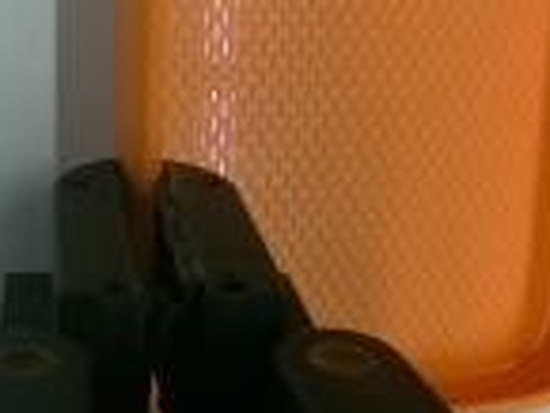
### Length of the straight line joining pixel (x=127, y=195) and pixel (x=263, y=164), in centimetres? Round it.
Approx. 2 cm.

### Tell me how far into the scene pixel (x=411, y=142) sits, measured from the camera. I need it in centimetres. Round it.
Approx. 11 cm.

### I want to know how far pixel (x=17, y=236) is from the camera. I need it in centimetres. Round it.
Approx. 10 cm.

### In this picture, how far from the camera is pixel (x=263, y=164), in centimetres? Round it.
Approx. 10 cm.

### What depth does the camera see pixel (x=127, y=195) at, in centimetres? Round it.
Approx. 9 cm.

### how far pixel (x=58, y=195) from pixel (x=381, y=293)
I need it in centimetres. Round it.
Approx. 5 cm.

